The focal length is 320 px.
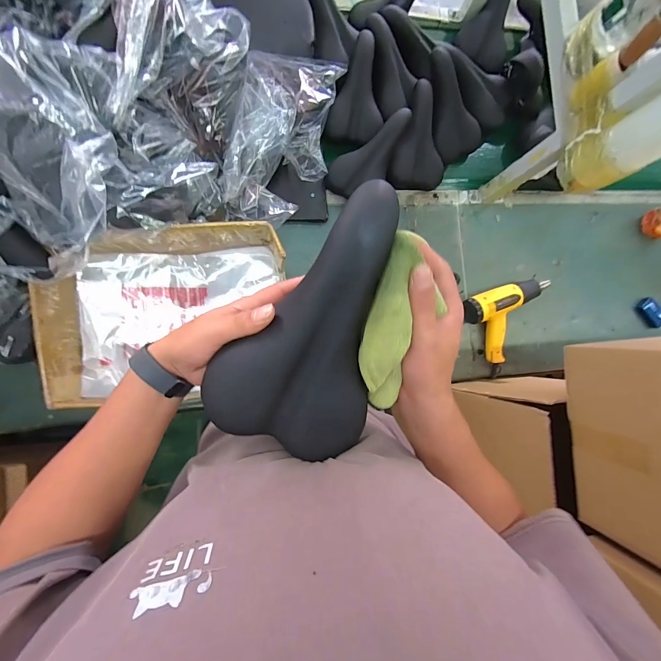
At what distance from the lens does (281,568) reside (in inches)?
7.56

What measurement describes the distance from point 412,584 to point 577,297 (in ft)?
3.614

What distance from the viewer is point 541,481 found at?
559 millimetres

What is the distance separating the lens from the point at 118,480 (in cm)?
30.8

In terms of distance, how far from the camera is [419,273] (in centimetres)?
27.2

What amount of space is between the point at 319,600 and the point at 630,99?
2.768 ft

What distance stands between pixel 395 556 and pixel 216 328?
22.3 cm

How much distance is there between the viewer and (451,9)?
3.156ft

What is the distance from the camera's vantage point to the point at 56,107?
1.247 ft

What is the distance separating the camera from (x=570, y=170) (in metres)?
0.673

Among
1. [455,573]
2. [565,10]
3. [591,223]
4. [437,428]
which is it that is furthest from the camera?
[591,223]

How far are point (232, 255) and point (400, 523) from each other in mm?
638

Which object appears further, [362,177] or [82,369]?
[362,177]

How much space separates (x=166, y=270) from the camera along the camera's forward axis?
69.1cm

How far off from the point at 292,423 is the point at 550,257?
1057 millimetres

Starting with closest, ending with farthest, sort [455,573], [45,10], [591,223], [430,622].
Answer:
1. [430,622]
2. [455,573]
3. [45,10]
4. [591,223]

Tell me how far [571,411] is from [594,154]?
0.504 m

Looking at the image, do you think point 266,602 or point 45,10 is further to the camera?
point 45,10

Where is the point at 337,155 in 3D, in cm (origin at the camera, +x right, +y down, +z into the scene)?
(1.9, -45.3, 83.3)

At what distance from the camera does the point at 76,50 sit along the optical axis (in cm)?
44.4

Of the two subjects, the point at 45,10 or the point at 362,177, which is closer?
the point at 45,10

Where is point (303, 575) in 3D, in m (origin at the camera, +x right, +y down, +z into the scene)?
(-0.016, 0.144, 0.188)

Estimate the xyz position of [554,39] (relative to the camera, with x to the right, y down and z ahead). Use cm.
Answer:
(47.6, -61.6, 68.0)
